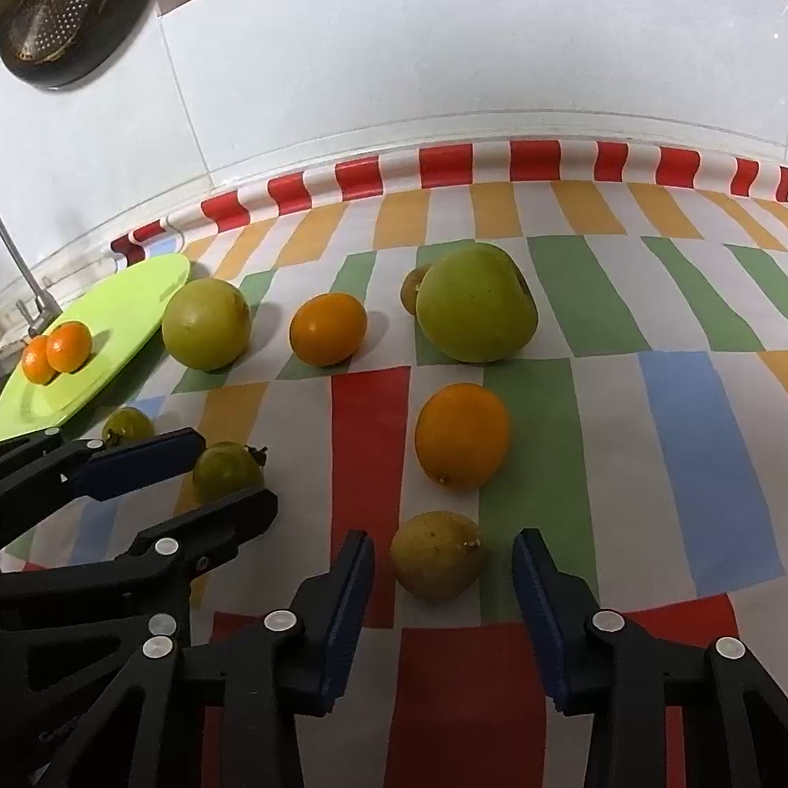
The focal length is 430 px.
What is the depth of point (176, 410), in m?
0.19
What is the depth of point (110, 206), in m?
0.32
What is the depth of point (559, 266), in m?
0.23
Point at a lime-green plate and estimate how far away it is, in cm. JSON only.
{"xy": [123, 306], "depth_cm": 27.6}
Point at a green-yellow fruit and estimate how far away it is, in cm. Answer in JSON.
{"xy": [477, 310], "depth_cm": 15.3}
